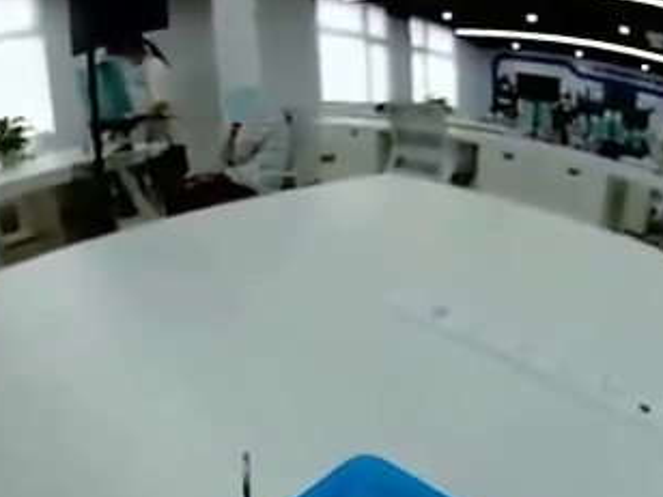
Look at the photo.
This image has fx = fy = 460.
(1) Estimate depth: the spot at pixel (50,31).
A. 3.30 meters
B. 5.19 meters
Solution: A
(2) From the camera, how far is the spot at pixel (539,93)?
A. 0.97 meters
B. 0.44 meters
C. 2.13 meters
D. 4.65 meters
Solution: D
(3) Checking: how far is the spot at pixel (179,289) from my camera right now?
A. 0.20 meters
B. 0.09 meters
C. 0.96 meters
D. 0.44 meters
Solution: D
(4) Check whether the spot at pixel (502,263) lies at a greater depth than the spot at pixel (431,160).
A. No
B. Yes
Solution: A
